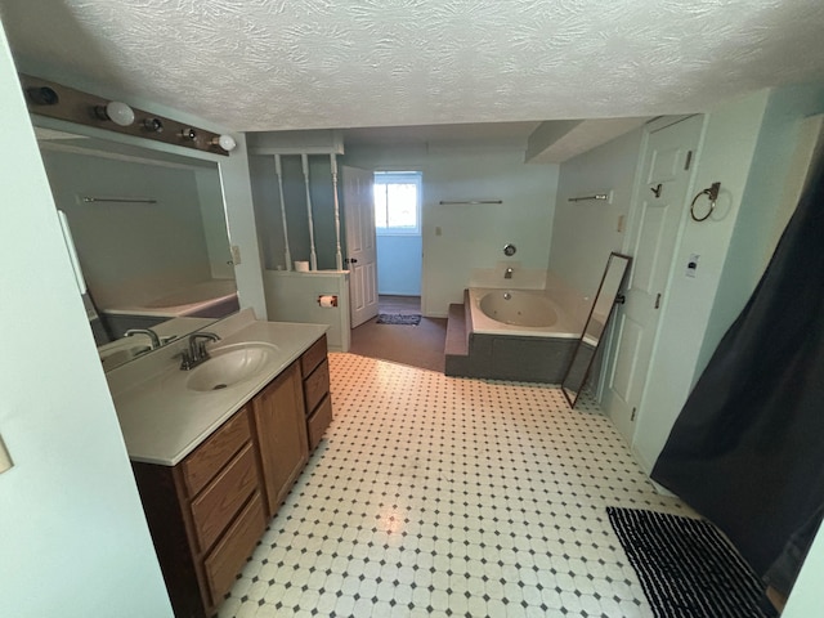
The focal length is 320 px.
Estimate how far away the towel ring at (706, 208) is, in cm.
147.6
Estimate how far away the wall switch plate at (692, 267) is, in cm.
160.2
